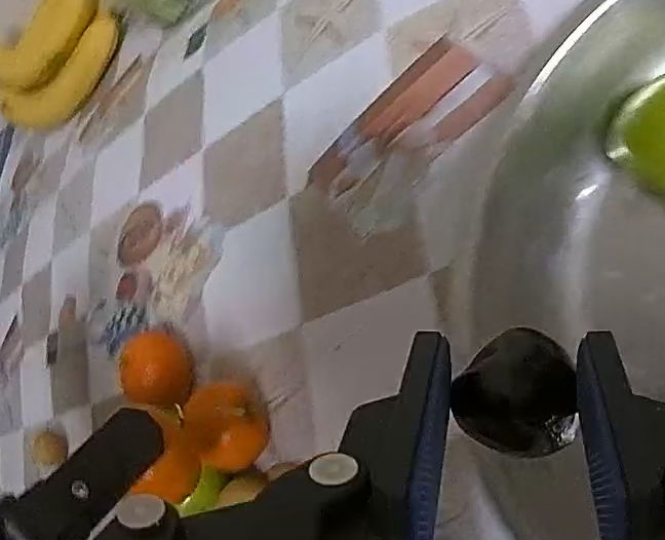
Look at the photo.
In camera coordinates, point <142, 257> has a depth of 373 millimetres.
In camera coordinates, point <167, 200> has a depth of 368 millimetres.
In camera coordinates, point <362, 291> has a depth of 251 millimetres.
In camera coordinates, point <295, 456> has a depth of 257 millimetres.
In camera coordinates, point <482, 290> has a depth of 182 millimetres.
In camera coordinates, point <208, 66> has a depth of 376 millimetres.
